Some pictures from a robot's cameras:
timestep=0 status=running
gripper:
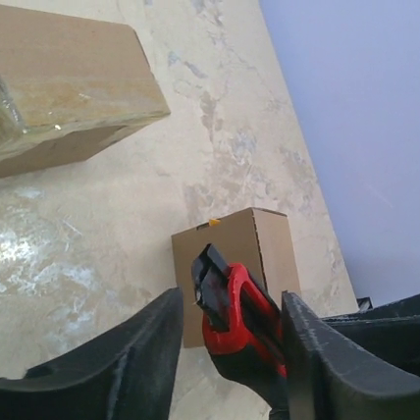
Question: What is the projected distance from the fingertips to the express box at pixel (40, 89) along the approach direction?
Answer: 4.0 inches

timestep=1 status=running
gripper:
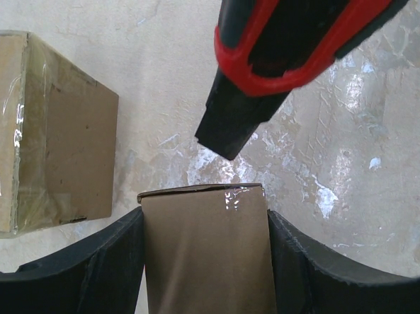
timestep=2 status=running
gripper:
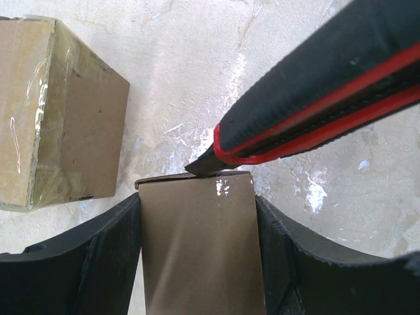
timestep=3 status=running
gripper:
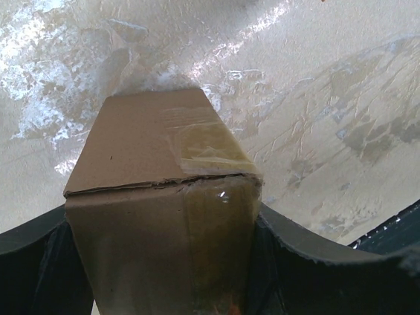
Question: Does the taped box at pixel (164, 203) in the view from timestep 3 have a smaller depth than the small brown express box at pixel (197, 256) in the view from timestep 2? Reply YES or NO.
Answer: YES

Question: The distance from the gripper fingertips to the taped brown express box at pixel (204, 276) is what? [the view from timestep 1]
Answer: 1.3 inches

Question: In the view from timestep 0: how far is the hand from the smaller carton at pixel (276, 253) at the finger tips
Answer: 7.6 inches

